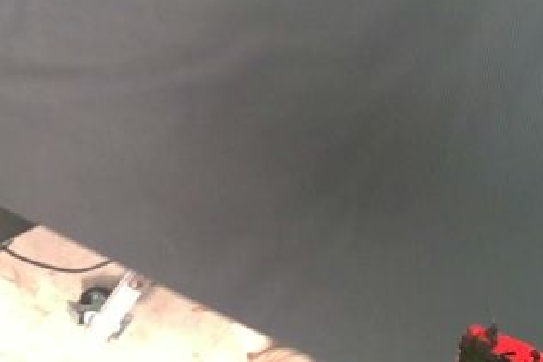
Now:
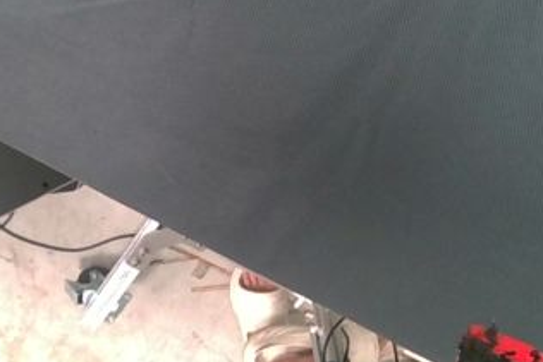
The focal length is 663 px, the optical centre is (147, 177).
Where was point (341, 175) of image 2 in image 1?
[332, 245]
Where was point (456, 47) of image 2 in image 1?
[440, 130]
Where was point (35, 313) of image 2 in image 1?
[37, 332]
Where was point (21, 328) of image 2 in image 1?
[23, 348]
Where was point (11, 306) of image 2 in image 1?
[13, 325]
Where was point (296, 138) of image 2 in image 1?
[290, 211]
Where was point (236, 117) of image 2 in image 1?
[233, 192]
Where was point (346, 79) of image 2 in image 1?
[337, 159]
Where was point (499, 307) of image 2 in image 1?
out of view
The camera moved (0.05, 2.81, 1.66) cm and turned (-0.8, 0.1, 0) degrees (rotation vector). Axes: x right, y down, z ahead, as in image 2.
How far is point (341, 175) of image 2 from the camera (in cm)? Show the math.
Same point in image 1: (332, 245)
Lens distortion: small
With the camera's turn undone = (332, 245) rotated by (0.8, -0.1, 0) degrees = (331, 236)
Shift in y = 236 − 175 = 61 px
Pixels from centre = 236 − 177 = 59 px
Depth = (focal length × move down − pixels from centre × move ahead) ÷ shift = (663 × 2.81 − 59 × 1.66) ÷ 61 = (1863.03 − 97.94) ÷ 61 = 1765.09 ÷ 61 = 28.9 cm
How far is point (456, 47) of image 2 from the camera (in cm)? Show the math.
Same point in image 1: (440, 130)
Lens distortion: small
With the camera's turn undone = (440, 130) rotated by (0.8, -0.1, 0) degrees = (439, 121)
Shift in y = 121 − 47 = 74 px
Pixels from centre = 121 − 177 = -56 px
Depth = (focal length × move down − pixels from centre × move ahead) ÷ shift = (663 × 2.81 − (-56) × 1.66) ÷ 74 = (1863.03 − (-92.96)) ÷ 74 = 1955.99 ÷ 74 = 26.4 cm
